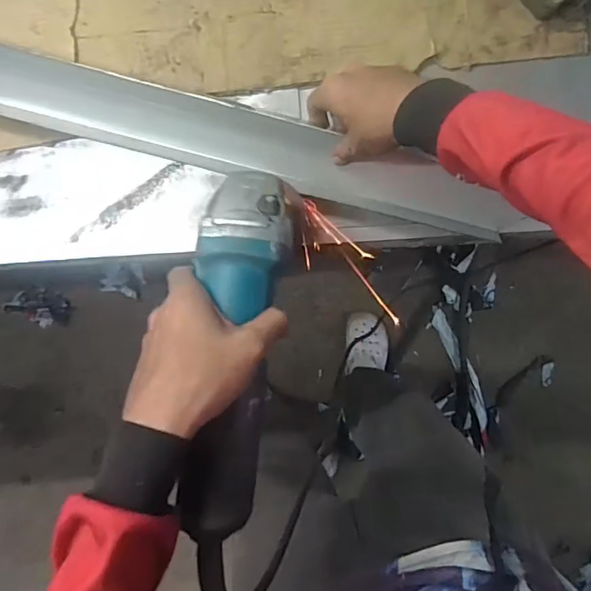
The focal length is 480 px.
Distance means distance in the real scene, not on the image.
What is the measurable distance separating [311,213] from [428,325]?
35.38 inches

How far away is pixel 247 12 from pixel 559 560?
143.9 cm

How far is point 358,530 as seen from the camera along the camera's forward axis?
0.592m

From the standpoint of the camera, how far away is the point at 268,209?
0.387m

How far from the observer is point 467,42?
439mm

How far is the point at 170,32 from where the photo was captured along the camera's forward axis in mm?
471

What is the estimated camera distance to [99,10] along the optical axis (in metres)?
0.476

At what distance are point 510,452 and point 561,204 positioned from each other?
1.196 m

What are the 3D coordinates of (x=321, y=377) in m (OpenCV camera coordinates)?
(0.078, 0.205, 1.271)

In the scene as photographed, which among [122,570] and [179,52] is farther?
[179,52]

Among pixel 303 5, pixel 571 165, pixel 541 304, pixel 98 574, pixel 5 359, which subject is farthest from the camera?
pixel 5 359

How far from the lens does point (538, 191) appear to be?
261 mm

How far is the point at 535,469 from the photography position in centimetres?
126.2

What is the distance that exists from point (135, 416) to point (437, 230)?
0.313 metres

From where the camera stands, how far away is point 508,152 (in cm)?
26.5

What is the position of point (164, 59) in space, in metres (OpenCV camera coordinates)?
(-0.127, -0.238, 0.473)

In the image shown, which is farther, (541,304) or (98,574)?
(541,304)

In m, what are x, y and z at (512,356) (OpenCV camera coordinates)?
(0.588, 0.159, 1.242)

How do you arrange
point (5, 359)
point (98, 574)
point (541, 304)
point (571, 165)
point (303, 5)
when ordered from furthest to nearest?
point (5, 359)
point (541, 304)
point (303, 5)
point (98, 574)
point (571, 165)

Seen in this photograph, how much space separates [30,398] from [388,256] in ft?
3.355

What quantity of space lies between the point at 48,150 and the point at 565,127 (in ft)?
1.545

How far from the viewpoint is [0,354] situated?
1.377 meters

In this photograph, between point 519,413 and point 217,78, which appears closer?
point 217,78
